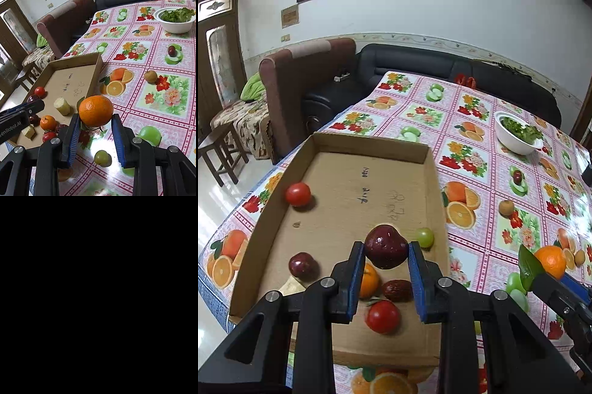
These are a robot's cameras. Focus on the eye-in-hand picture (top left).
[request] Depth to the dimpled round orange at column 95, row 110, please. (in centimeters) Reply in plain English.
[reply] It's 11.1 cm away.
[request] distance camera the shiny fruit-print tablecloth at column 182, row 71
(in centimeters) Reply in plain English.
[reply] The shiny fruit-print tablecloth at column 182, row 71 sits about 22.3 cm away.
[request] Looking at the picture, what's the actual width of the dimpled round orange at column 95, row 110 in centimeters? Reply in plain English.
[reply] 3.4 cm or so.
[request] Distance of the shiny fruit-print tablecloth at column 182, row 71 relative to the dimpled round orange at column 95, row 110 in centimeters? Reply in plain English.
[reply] Just about 22.8 cm.
